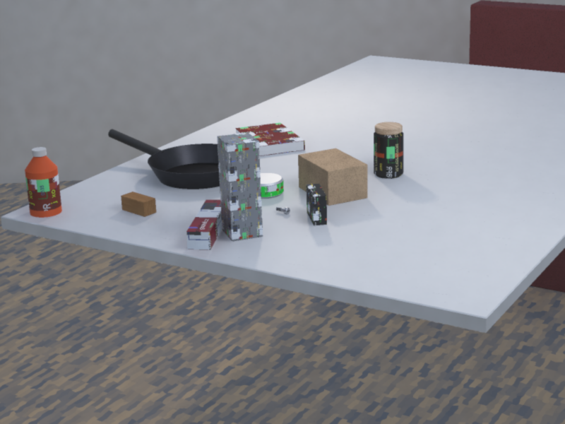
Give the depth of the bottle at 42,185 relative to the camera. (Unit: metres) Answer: 2.37m
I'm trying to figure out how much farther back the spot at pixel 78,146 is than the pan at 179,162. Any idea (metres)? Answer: 2.82m
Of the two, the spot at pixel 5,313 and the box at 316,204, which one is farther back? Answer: The spot at pixel 5,313
